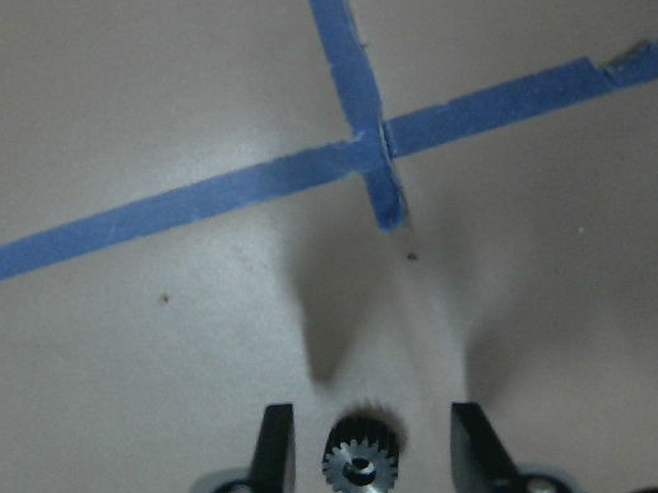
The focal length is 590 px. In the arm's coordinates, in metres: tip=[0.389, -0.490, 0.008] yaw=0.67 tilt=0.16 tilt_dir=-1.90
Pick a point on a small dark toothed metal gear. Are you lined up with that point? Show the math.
Small dark toothed metal gear: at (360, 461)
Spot straight below the gripper: (373, 418)
Error right in the image ~ -0.004 m
Error up in the image ~ -0.012 m
Image right, in the arm's axes = (cos(yaw), sin(yaw)) = (cos(0.67), sin(0.67)) = (0.784, 0.621)
Image up, in the arm's axes = (-sin(yaw), cos(yaw)) = (-0.621, 0.784)
Move = error right * image right + error up * image up = -0.004 * (0.784, 0.621) + (-0.012) * (-0.621, 0.784) = (0.004, -0.012) m
Target = tip + move = (0.389, -0.490) + (0.004, -0.012) = (0.393, -0.502) m
Distance to move = sqrt(0.004**2 + (-0.012)**2) = 0.013 m
Lined up (within 0.02 m)? 0.013 < 0.02, so yes
